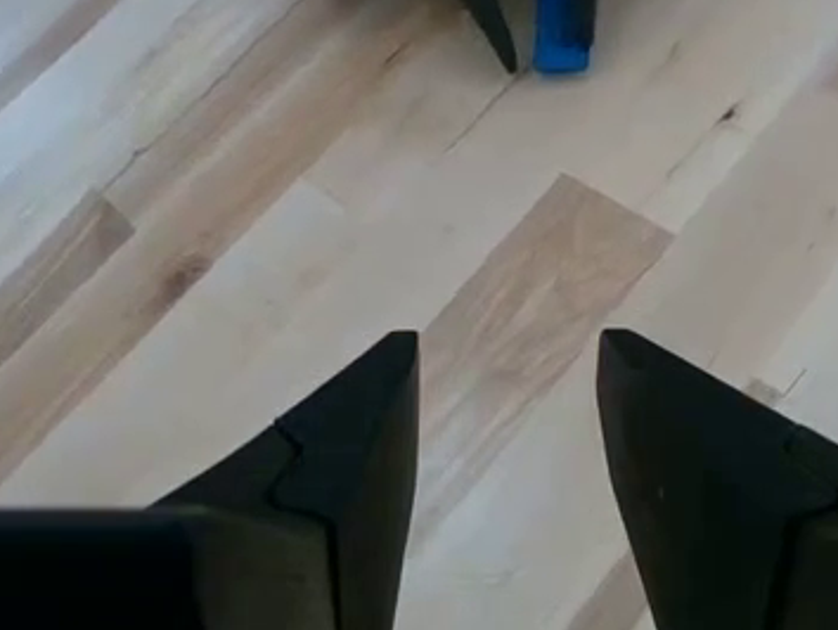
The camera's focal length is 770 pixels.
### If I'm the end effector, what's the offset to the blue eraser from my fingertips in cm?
The move is 3.3 cm right, 2.0 cm up and 19.6 cm forward.

